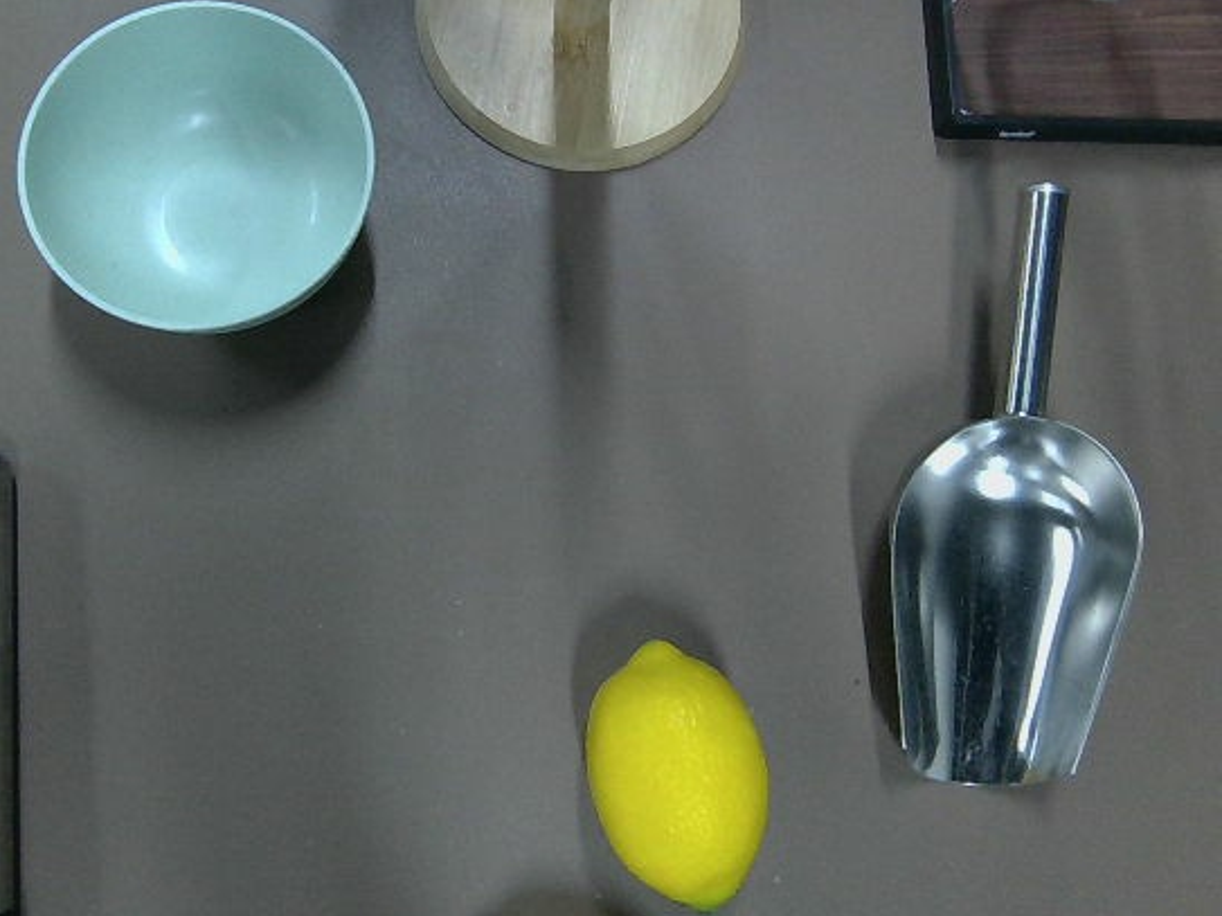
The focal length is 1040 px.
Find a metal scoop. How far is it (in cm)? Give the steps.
Pixel: (1020, 516)
Opposite edges: (908, 483), (1130, 483)
Size in pixels = 1130 - 908 = 222 px
Physical size ≈ 8.5 cm
Depth = focal length · physical size / size in pixels = 1040 · 8.5 / 222 = 39.8 cm
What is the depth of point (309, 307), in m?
0.446
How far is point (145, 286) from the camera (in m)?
0.423
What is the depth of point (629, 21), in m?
0.468
